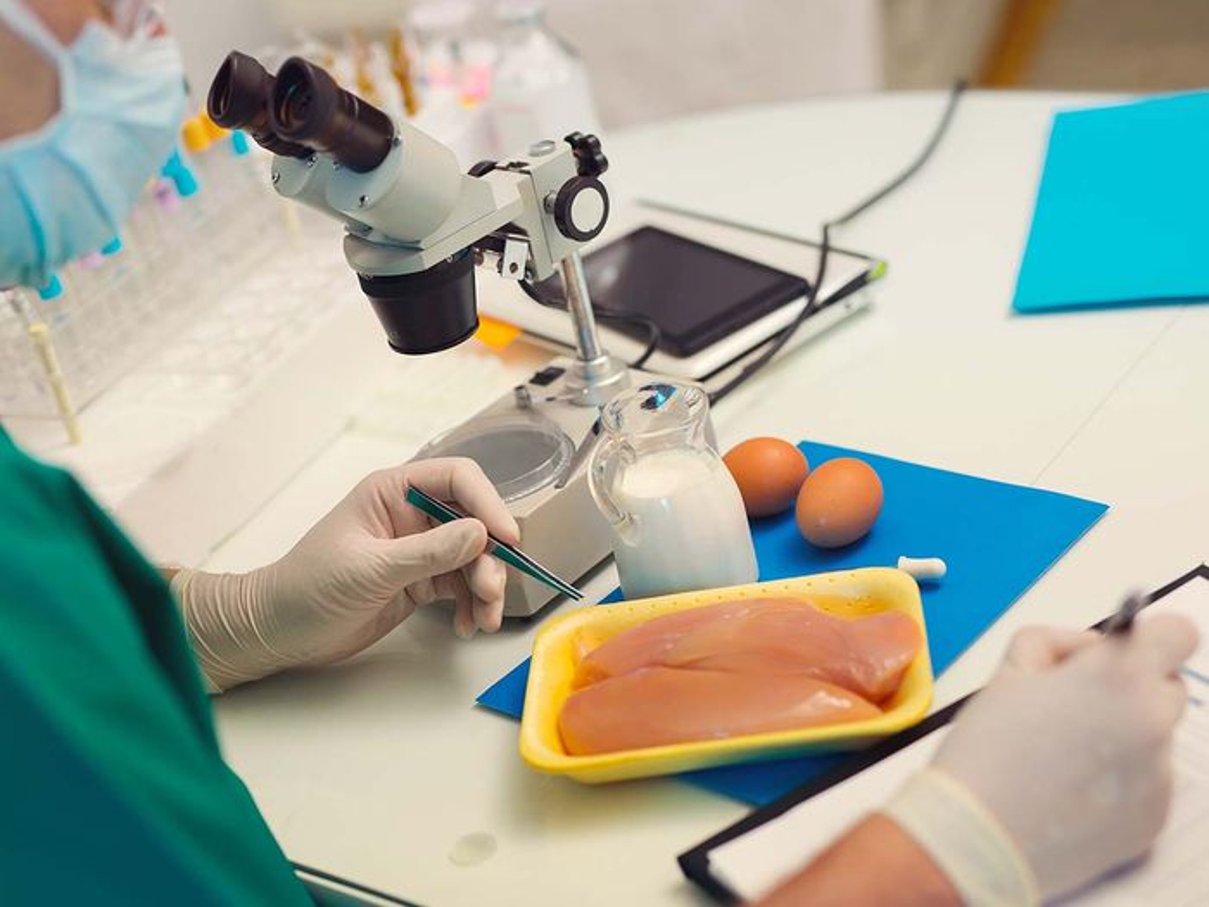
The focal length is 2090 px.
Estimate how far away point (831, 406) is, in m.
1.232
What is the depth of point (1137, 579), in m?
1.023
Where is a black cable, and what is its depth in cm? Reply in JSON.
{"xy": [824, 249], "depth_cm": 132.8}
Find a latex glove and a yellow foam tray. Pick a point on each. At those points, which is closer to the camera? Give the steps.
Latex glove: at (353, 577), depth ≈ 105.1 cm
Yellow foam tray: at (707, 754), depth ≈ 94.3 cm
Comparison: 94.3 < 105.1
Closer: yellow foam tray
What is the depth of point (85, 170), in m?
0.916
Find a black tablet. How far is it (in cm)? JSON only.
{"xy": [681, 289], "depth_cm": 132.4}
